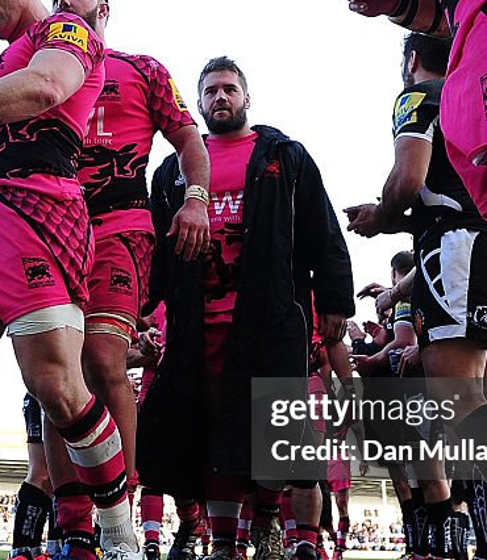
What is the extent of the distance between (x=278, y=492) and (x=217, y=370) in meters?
0.72

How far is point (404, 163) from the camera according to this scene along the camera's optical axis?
139 inches

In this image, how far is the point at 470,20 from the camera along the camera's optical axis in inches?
80.3

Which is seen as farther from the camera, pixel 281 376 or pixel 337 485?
pixel 337 485

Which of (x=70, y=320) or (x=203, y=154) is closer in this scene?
(x=70, y=320)

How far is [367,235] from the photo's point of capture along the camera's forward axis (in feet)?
11.7

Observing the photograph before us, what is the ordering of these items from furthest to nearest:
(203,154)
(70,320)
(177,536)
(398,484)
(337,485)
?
(337,485), (398,484), (177,536), (203,154), (70,320)

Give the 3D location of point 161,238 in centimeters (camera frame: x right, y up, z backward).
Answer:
(-44, 23, -474)

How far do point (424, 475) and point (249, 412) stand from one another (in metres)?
1.75

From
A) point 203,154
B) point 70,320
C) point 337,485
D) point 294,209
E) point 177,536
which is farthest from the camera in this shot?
point 337,485

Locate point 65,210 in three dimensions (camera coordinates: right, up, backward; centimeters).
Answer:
(-55, 22, -274)

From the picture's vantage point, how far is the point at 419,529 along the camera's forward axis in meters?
5.79

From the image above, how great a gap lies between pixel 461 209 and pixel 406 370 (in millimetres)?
1730

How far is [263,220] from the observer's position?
168 inches

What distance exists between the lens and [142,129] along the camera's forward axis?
13.0 feet

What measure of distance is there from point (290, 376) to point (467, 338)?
80 centimetres

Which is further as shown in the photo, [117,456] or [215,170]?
[215,170]

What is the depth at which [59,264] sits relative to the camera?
106 inches

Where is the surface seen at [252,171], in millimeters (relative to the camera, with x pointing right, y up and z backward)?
(40, 539, -4373)

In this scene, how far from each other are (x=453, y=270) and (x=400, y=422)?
3087 mm

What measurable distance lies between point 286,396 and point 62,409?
5.17 feet

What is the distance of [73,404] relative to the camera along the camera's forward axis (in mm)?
2711

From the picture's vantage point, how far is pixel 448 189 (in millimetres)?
4212
